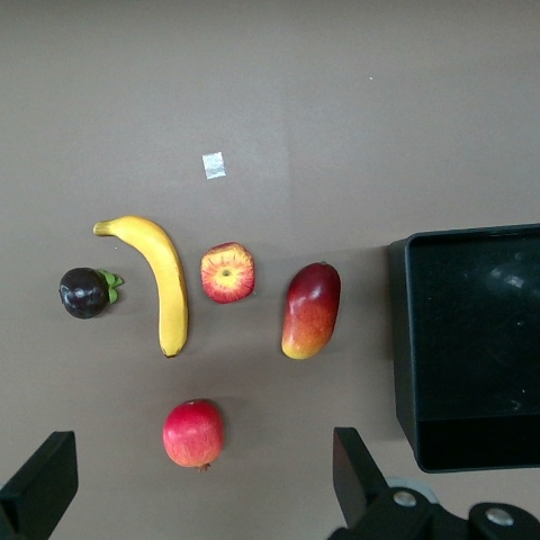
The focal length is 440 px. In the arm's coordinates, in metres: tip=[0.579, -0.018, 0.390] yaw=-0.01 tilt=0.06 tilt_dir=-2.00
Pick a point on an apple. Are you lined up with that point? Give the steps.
Apple: at (227, 263)
Going straight down, the gripper lands at: (233, 287)
Offset right in the picture ~ -0.006 m
Offset up in the picture ~ 0.027 m
Picture right, in the arm's axes = (cos(yaw), sin(yaw)) = (cos(-0.01), sin(-0.01)) = (1.000, -0.010)
Picture up, in the arm's axes = (-sin(yaw), cos(yaw)) = (0.010, 1.000)
Move = offset right * picture right + offset up * picture up = -0.006 * (1.000, -0.010) + 0.027 * (0.010, 1.000) = (-0.006, 0.027) m
Target = tip + move = (0.579, -0.018) + (-0.006, 0.027) = (0.573, 0.009) m
Distance to move = sqrt((-0.006)**2 + 0.027**2) = 0.028 m
Lined up (within 0.02 m)? 0.028 >= 0.02, so no
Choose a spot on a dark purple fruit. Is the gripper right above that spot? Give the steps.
Dark purple fruit: at (88, 291)
Going straight down, the gripper lands at: (233, 287)
Offset right in the picture ~ -0.171 m
Offset up in the picture ~ -0.006 m
Picture right, in the arm's axes = (cos(yaw), sin(yaw)) = (cos(-0.01), sin(-0.01)) = (1.000, -0.010)
Picture up, in the arm's axes = (-sin(yaw), cos(yaw)) = (0.010, 1.000)
Move = offset right * picture right + offset up * picture up = -0.171 * (1.000, -0.010) + (-0.006) * (0.010, 1.000) = (-0.171, -0.004) m
Target = tip + move = (0.579, -0.018) + (-0.171, -0.004) = (0.408, -0.022) m
Distance to move = sqrt((-0.171)**2 + (-0.004)**2) = 0.171 m
Lined up (within 0.02 m)? 0.171 >= 0.02, so no
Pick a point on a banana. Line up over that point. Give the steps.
Banana: at (135, 231)
Going straight down, the gripper lands at: (233, 287)
Offset right in the picture ~ -0.117 m
Offset up in the picture ~ 0.064 m
Picture right, in the arm's axes = (cos(yaw), sin(yaw)) = (cos(-0.01), sin(-0.01)) = (1.000, -0.010)
Picture up, in the arm's axes = (-sin(yaw), cos(yaw)) = (0.010, 1.000)
Move = offset right * picture right + offset up * picture up = -0.117 * (1.000, -0.010) + 0.064 * (0.010, 1.000) = (-0.116, 0.065) m
Target = tip + move = (0.579, -0.018) + (-0.116, 0.065) = (0.463, 0.047) m
Distance to move = sqrt((-0.116)**2 + 0.065**2) = 0.133 m
Lined up already (within 0.02 m)? 0.133 >= 0.02, so no
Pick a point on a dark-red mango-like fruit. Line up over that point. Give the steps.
Dark-red mango-like fruit: at (315, 287)
Going straight down, the gripper lands at: (233, 287)
Offset right in the picture ~ 0.095 m
Offset up in the picture ~ -0.003 m
Picture right, in the arm's axes = (cos(yaw), sin(yaw)) = (cos(-0.01), sin(-0.01)) = (1.000, -0.010)
Picture up, in the arm's axes = (-sin(yaw), cos(yaw)) = (0.010, 1.000)
Move = offset right * picture right + offset up * picture up = 0.095 * (1.000, -0.010) + (-0.003) * (0.010, 1.000) = (0.095, -0.004) m
Target = tip + move = (0.579, -0.018) + (0.095, -0.004) = (0.674, -0.022) m
Distance to move = sqrt(0.095**2 + (-0.004)**2) = 0.095 m
Lined up already (within 0.02 m)? 0.095 >= 0.02, so no
